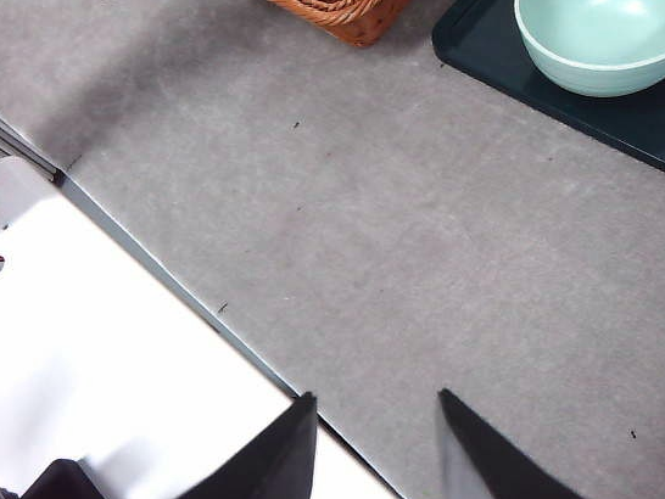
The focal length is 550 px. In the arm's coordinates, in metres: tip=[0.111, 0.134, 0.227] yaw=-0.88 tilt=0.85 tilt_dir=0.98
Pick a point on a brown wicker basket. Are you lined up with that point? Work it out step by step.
Brown wicker basket: pixel (357, 15)
Going straight down, the gripper lands at: (489, 485)
Gap right in the image ≈ -0.057 m
Gap up in the image ≈ 0.304 m
Image right, in the arm's axes = (cos(yaw), sin(yaw)) = (cos(-0.88), sin(-0.88)) = (0.637, -0.771)
Image up, in the arm's axes = (-sin(yaw), cos(yaw)) = (0.771, 0.637)
Move = gap right × image right + gap up × image up = -0.057 × (0.637, -0.771) + 0.304 × (0.771, 0.637) = (0.198, 0.238) m
Goal = tip + move = (0.111, 0.134) + (0.198, 0.238) = (0.309, 0.372) m
Distance to move = √(0.198² + 0.238²) = 0.310 m
Lined up (within 0.02 m)? 0.310 ≥ 0.02, so no
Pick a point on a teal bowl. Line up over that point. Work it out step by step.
Teal bowl: pixel (601, 41)
Going straight down, the gripper lands at: (489, 485)
Gap right in the image ≈ 0.103 m
Gap up in the image ≈ 0.290 m
Image right, in the arm's axes = (cos(yaw), sin(yaw)) = (cos(-0.88), sin(-0.88)) = (0.637, -0.771)
Image up, in the arm's axes = (-sin(yaw), cos(yaw)) = (0.771, 0.637)
Move = gap right × image right + gap up × image up = 0.103 × (0.637, -0.771) + 0.290 × (0.771, 0.637) = (0.289, 0.105) m
Goal = tip + move = (0.111, 0.134) + (0.289, 0.105) = (0.400, 0.239) m
Distance to move = √(0.289² + 0.105²) = 0.307 m
Already lined up (within 0.02 m)? 0.307 ≥ 0.02, so no
